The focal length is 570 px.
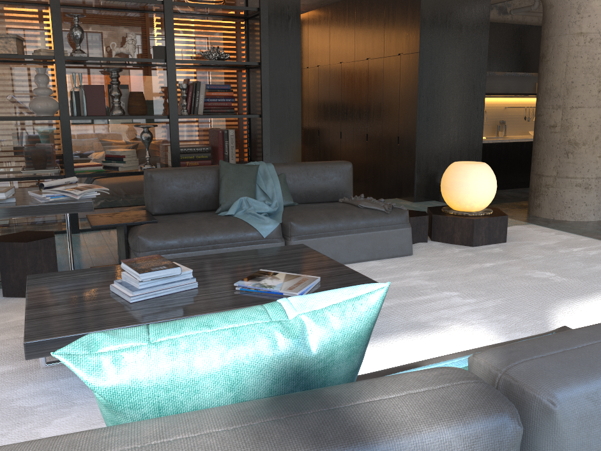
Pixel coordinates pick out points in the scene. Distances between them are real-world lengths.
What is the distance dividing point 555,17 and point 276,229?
5914 millimetres

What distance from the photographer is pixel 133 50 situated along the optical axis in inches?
214

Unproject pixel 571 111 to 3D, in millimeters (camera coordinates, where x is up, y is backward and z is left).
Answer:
(1539, -7601, -3665)

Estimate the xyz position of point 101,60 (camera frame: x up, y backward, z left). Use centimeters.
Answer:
(146, -502, 176)

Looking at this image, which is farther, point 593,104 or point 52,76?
point 593,104

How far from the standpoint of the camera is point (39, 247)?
342 centimetres

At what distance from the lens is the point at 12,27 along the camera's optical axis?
519 centimetres

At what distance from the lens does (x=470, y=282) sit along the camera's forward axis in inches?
144

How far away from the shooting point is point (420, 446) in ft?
2.63

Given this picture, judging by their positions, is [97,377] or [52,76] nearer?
[97,377]

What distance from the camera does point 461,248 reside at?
453 cm

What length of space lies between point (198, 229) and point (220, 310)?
1421mm

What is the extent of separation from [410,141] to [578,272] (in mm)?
3173

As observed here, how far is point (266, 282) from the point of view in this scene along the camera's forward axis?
258 cm

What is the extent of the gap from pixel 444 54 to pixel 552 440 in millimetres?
6194

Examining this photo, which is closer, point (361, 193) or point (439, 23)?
point (439, 23)

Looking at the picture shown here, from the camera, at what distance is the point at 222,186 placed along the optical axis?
4.07 m

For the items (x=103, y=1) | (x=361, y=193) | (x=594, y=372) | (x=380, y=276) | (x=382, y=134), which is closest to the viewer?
(x=594, y=372)

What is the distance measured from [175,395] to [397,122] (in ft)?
20.8

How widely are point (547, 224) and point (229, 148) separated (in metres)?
4.51

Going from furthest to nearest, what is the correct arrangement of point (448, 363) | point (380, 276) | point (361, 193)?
point (361, 193) → point (380, 276) → point (448, 363)

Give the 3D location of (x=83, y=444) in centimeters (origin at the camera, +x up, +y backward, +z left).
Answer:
(-30, -77, 29)

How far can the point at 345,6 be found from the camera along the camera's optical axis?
7748 mm
